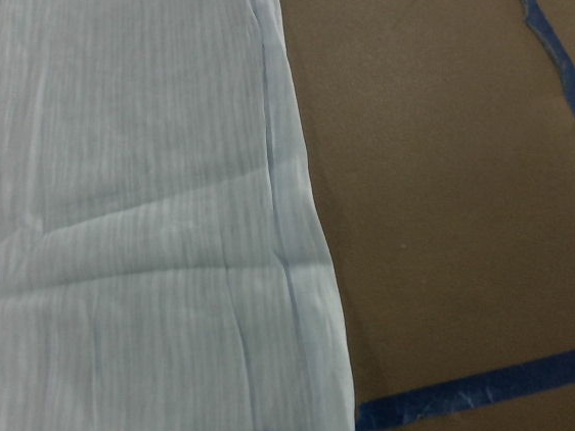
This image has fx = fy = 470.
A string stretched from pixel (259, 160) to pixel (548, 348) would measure 0.131 meters.
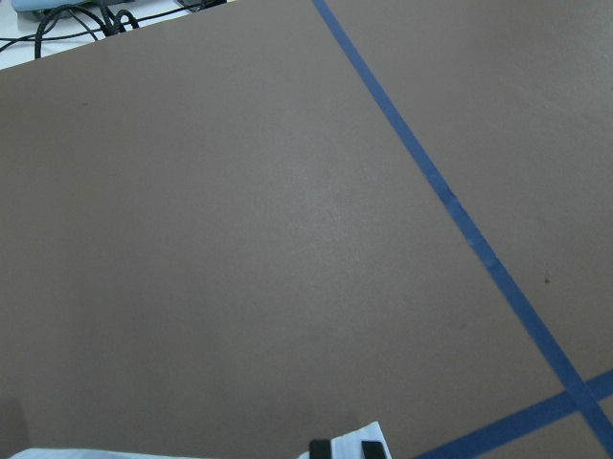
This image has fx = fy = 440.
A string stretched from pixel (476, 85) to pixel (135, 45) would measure 0.289 meters.
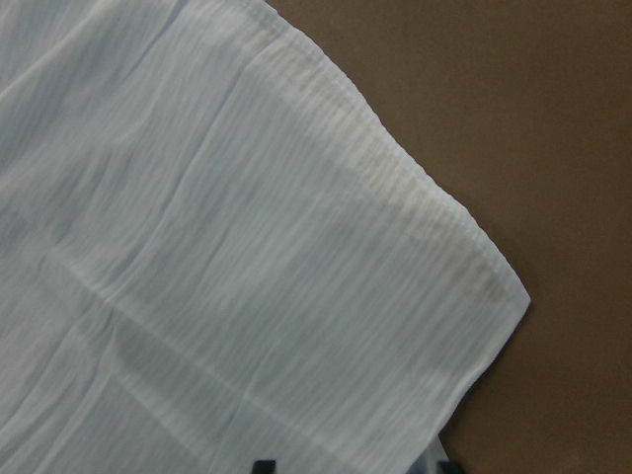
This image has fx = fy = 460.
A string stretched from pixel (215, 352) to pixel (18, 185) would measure 0.138 meters.
